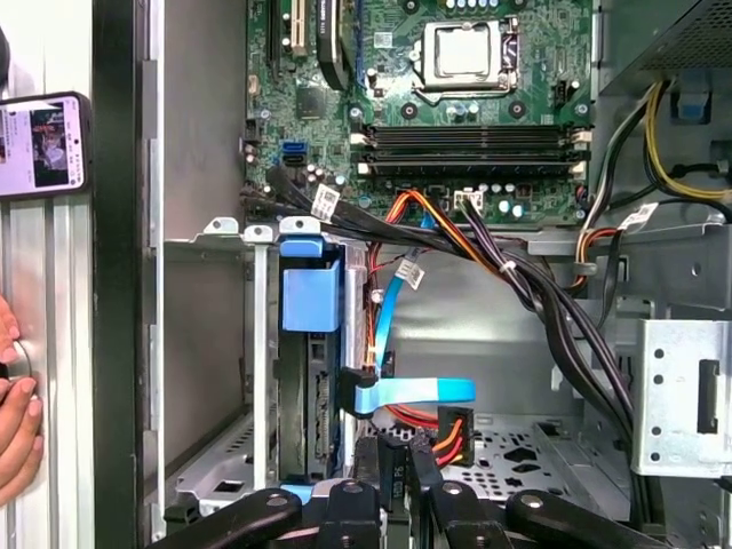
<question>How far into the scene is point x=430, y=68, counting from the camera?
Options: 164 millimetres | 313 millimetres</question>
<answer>313 millimetres</answer>
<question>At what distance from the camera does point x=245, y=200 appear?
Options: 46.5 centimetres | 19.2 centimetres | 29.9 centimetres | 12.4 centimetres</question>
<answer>29.9 centimetres</answer>
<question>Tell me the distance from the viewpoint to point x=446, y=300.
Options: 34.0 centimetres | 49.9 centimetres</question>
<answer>34.0 centimetres</answer>
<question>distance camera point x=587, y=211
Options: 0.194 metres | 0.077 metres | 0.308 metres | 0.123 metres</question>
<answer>0.308 metres</answer>
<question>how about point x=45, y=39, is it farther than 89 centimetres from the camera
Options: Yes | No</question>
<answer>No</answer>
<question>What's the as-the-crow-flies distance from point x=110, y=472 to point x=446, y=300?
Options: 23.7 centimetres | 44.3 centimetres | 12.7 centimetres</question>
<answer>23.7 centimetres</answer>
